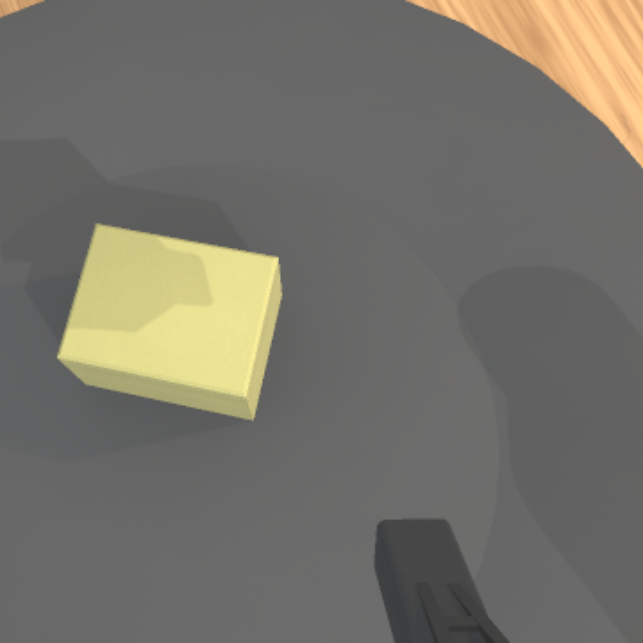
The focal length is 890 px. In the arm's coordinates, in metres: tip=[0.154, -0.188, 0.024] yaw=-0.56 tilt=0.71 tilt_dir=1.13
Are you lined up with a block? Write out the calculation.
Block: pixel (174, 320)
Where the gripper would land if lowered vertically: (212, 567)
Error right in the picture ≈ -0.005 m
Error up in the picture ≈ 0.052 m
Picture right, in the arm's axes = (cos(yaw), sin(yaw)) = (cos(-0.56), sin(-0.56)) = (0.847, -0.531)
Picture up, in the arm's axes = (-sin(yaw), cos(yaw)) = (0.531, 0.847)
Move = error right × picture right + error up × picture up = -0.005 × (0.847, -0.531) + 0.052 × (0.531, 0.847) = (0.023, 0.047) m
Target = tip + move = (0.154, -0.188) + (0.023, 0.047) = (0.177, -0.141) m
Distance to move = √(0.023² + 0.047²) = 0.052 m
Lined up (within 0.02 m)? 0.052 ≥ 0.02, so no
